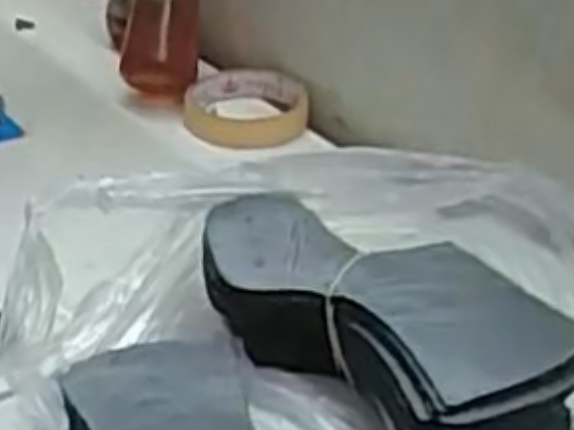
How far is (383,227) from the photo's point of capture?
26.83 inches

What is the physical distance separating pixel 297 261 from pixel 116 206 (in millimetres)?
93

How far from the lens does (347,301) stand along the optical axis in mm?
581

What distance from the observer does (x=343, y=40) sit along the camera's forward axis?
88.7cm

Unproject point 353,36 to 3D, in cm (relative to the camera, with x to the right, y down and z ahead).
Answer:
(4.7, -12.5, 87.7)

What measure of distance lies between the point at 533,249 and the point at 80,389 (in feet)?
0.87

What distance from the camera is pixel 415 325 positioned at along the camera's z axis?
55.9 cm

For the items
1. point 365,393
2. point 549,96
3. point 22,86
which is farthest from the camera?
point 22,86

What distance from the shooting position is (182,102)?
92.3 cm

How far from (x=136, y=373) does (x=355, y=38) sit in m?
0.38

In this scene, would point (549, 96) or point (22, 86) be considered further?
point (22, 86)

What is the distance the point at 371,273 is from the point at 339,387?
64 mm

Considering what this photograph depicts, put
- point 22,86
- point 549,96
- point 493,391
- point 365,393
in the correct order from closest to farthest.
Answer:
1. point 493,391
2. point 365,393
3. point 549,96
4. point 22,86

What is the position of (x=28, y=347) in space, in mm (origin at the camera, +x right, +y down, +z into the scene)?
(-122, 63, 599)

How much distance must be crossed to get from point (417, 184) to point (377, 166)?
2.5 centimetres

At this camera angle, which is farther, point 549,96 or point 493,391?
point 549,96

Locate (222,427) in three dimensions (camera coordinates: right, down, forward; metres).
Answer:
(-0.028, 0.093, 0.552)

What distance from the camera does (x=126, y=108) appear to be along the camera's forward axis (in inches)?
36.74

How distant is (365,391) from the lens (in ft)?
1.91

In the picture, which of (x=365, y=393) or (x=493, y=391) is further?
(x=365, y=393)

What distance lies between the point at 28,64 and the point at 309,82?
0.24m

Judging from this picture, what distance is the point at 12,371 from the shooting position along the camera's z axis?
0.58 meters

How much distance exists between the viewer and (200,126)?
89.4 centimetres
